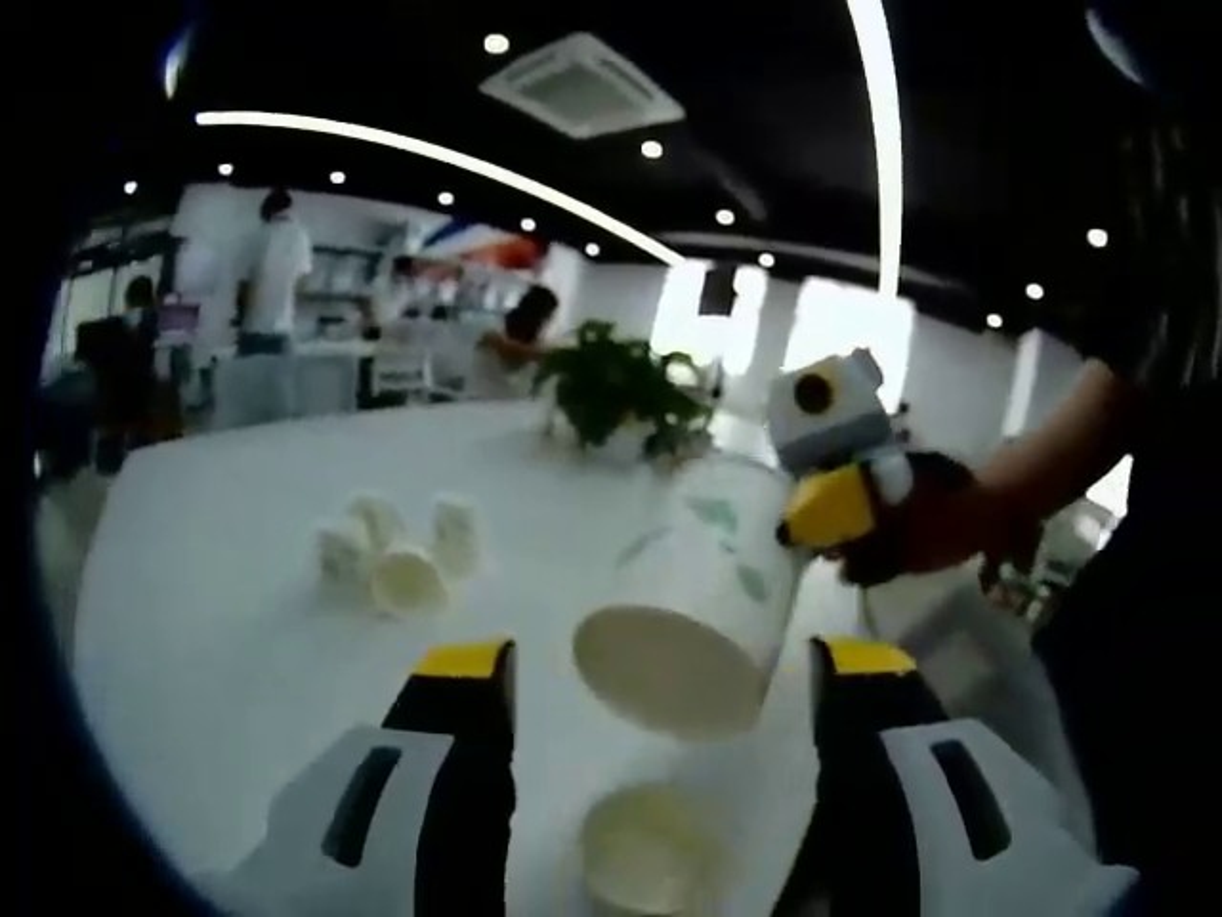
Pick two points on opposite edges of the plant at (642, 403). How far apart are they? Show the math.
Physical size ≈ 38.8 cm
Endpoints: (541, 362), (701, 428)
Size in the image = √((701 − 541)² + (428 − 362)²) = 173 px
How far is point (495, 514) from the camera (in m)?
0.567
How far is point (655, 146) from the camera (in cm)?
227.5
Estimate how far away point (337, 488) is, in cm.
50.3
